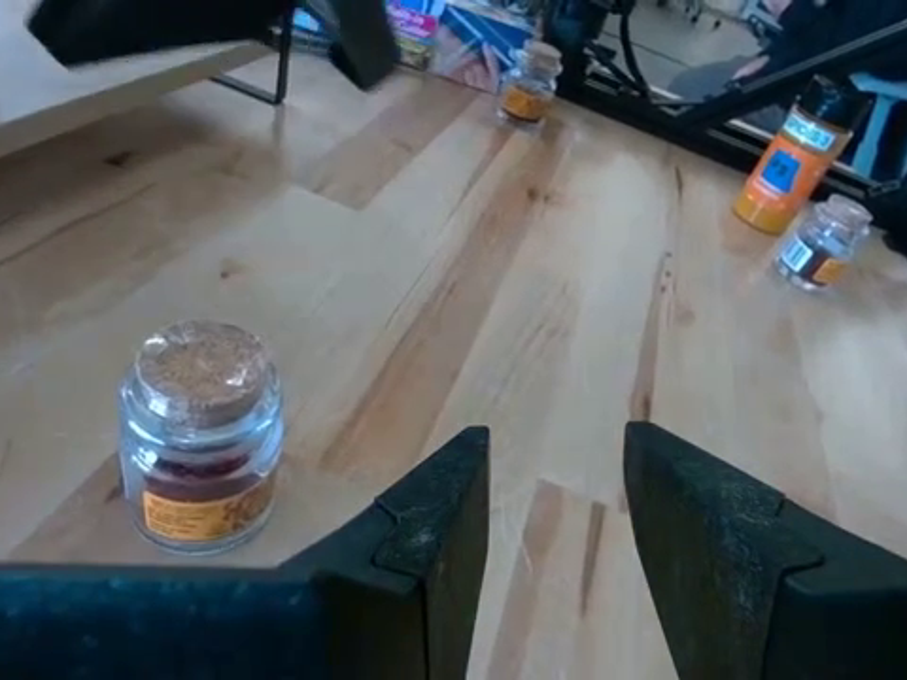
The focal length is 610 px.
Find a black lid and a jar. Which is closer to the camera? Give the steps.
Black lid: pixel (834, 102), depth ~ 43.5 cm
Jar: pixel (199, 395), depth ~ 14.3 cm
Comparison: 14.3 < 43.5
Closer to the camera: jar
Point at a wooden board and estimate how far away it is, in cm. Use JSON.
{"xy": [505, 280], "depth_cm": 32.7}
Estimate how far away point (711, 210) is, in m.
0.489
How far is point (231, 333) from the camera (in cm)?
16.0
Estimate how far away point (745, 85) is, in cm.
55.0
